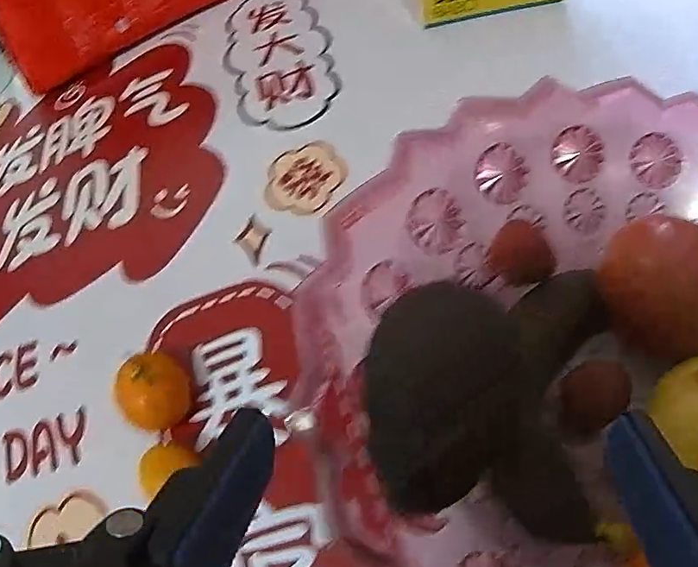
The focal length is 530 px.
camera proximity the small dark red fruit at [598, 396] vs the dark avocado-like fruits at [437, 385]: the dark avocado-like fruits
depth separation the spot at pixel [589, 121] to the spot at pixel [69, 282]: 0.08 m
depth of the spot at pixel [575, 526]: 0.17 m
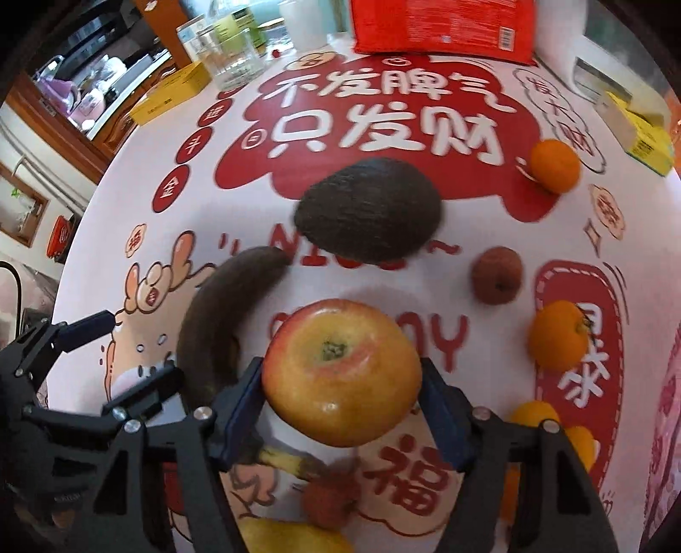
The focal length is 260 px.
camera proximity the lychee at [496, 275] vs the blackened banana at [221, 323]: the lychee
depth separation the apple at [343, 374] to the avocado at [368, 210]: 0.03 m
depth of the spot at pixel [151, 166]: 0.25 m
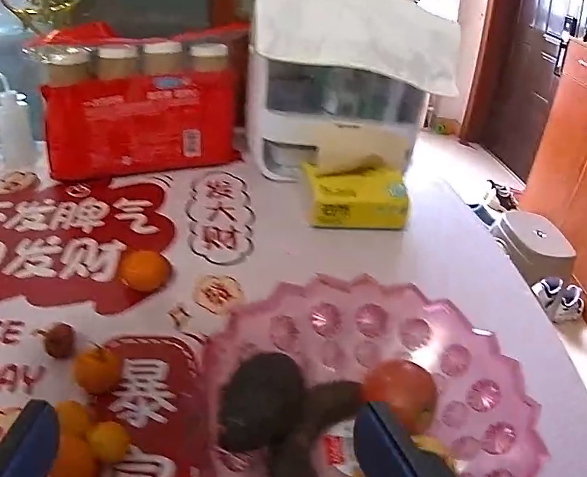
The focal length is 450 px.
camera proximity the pink plastic fruit tray at [351, 308] vs the red apple at [402, 388]: the red apple
depth separation the spot at pixel [272, 304] to the spot at pixel [123, 214]: 0.19 m
depth of the spot at pixel [284, 298]: 0.37 m
